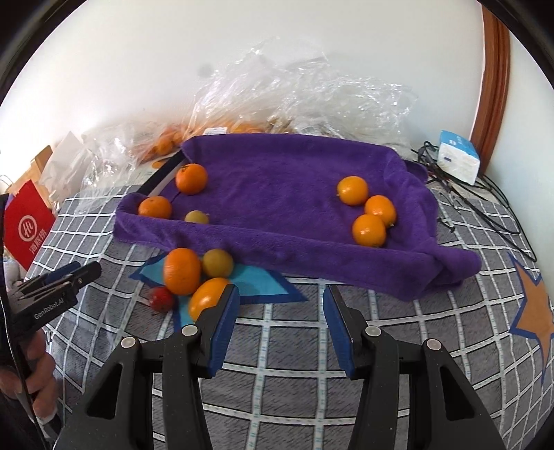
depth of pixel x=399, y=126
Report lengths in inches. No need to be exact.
13 inches
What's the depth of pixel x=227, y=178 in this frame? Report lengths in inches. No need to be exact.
11 inches
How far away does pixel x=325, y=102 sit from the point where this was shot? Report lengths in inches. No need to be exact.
13 inches
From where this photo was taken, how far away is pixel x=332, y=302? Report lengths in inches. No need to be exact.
4 inches
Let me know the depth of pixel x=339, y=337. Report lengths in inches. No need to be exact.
3 inches
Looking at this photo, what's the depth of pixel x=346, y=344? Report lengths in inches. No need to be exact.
3 inches
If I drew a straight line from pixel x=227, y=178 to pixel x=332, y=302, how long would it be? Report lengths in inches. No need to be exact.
9 inches
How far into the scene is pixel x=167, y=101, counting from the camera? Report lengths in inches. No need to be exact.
15 inches
